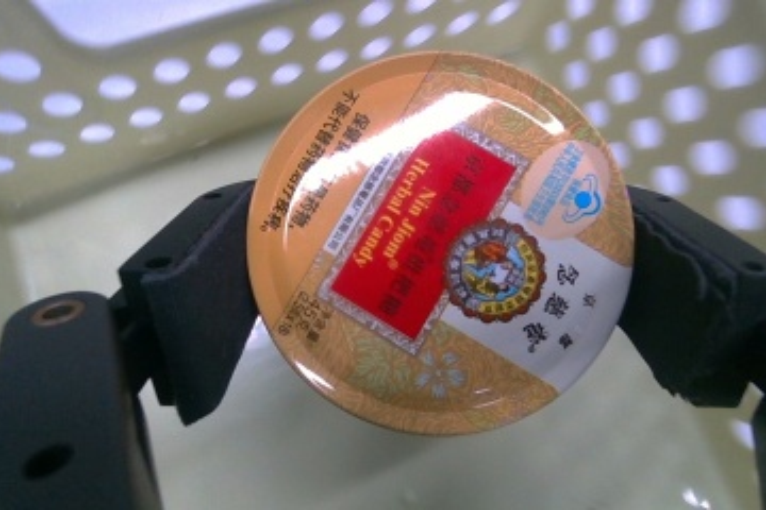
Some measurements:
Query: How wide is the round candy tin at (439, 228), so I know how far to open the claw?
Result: Around 64mm
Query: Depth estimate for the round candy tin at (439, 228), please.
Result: Around 75mm
